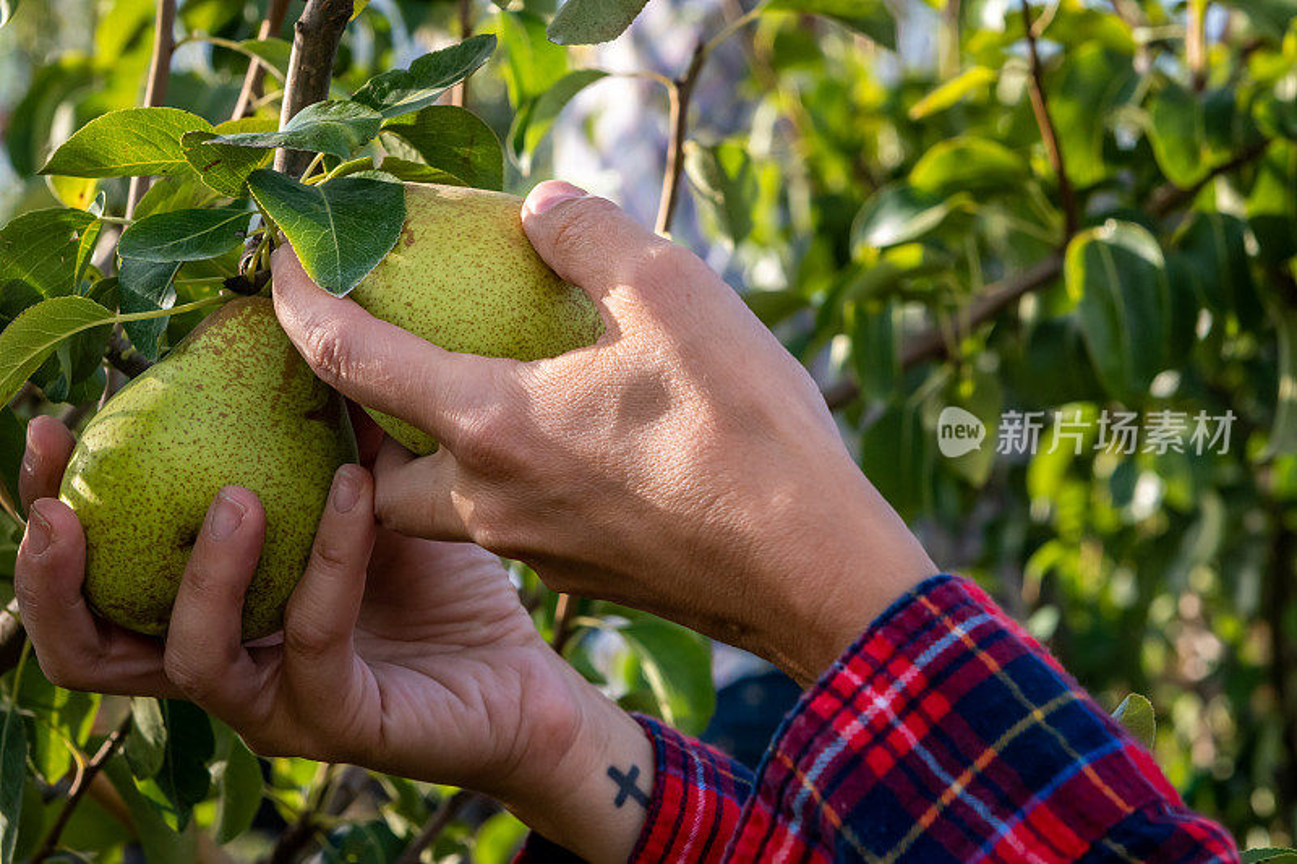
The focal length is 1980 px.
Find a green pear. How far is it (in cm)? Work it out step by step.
Pixel: (203, 453)
Opposite edges: (102, 615), (291, 342)
Size in pixels = √((291 − 102)² + (615 − 342)²) = 332 px
True size ≈ 8.8 cm
Distance = focal length × true size / size in pixels = 1980 × 8.8 / 332 = 52.5 cm
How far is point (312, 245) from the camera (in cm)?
48.3
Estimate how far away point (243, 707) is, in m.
0.546
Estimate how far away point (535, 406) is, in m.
0.488
